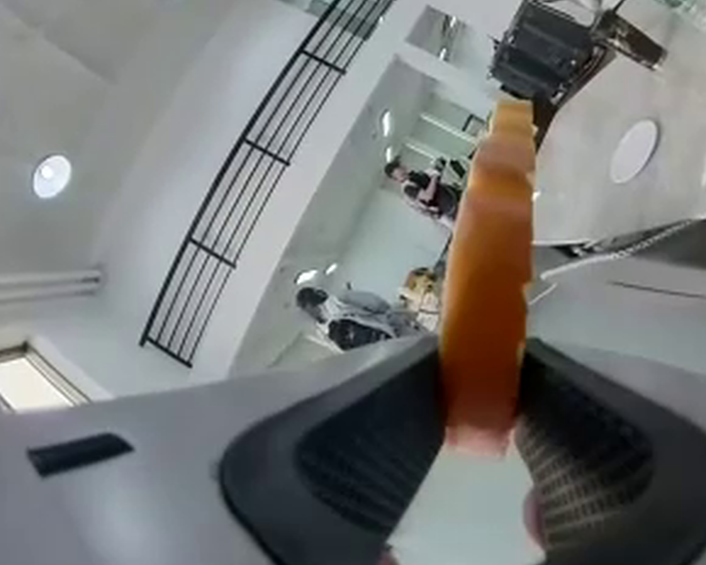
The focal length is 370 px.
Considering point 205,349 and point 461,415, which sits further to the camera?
point 205,349

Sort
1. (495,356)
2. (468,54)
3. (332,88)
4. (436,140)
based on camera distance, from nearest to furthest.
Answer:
(495,356) → (332,88) → (468,54) → (436,140)

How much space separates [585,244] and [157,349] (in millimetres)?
5625

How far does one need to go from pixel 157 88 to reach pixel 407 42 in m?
3.616

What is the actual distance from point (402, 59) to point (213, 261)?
12.068 ft

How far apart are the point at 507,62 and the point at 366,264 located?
416.7cm

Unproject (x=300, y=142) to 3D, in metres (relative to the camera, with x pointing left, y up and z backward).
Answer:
(0.738, 1.743, -4.678)

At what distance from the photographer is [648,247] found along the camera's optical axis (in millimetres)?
420

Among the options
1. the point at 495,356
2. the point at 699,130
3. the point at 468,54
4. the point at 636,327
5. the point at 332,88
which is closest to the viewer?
the point at 495,356

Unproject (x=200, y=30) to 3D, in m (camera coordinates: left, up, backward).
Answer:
(2.422, 3.331, -4.607)

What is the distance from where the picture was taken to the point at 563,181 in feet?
3.099

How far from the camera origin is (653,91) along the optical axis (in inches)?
22.03

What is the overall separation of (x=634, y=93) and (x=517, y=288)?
0.958 meters

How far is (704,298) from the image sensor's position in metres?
0.559

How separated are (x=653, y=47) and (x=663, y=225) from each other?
19.42 inches

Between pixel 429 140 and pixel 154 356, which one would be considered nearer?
pixel 154 356

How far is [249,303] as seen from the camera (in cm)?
489.6

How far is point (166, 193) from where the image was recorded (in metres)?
5.030

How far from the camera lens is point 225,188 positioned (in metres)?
4.925

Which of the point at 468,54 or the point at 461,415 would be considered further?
the point at 468,54

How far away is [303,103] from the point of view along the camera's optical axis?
4.678 meters

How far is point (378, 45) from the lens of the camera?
14.200 ft

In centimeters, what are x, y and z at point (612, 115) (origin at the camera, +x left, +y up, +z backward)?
(-67.1, 41.4, -73.9)
